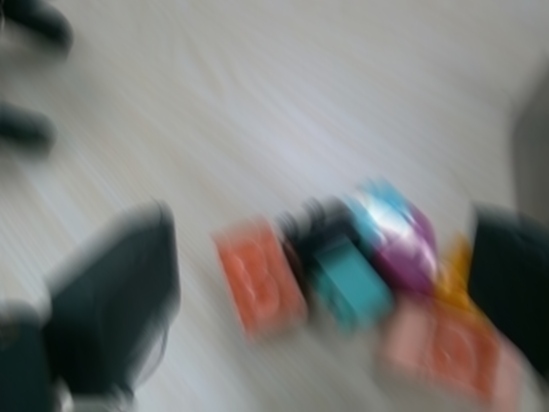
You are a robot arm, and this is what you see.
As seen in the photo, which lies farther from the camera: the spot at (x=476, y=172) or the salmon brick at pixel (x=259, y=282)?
spot at (x=476, y=172)
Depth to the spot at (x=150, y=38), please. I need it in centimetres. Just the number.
29.5
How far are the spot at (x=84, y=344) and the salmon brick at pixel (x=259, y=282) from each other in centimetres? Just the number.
12.2
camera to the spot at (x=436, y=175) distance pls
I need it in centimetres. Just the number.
22.8
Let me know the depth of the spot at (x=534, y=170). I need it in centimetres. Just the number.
22.6
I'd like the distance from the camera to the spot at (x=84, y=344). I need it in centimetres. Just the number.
6.5
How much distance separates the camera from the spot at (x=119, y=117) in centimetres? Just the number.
26.1
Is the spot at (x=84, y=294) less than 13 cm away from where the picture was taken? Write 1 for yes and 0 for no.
1
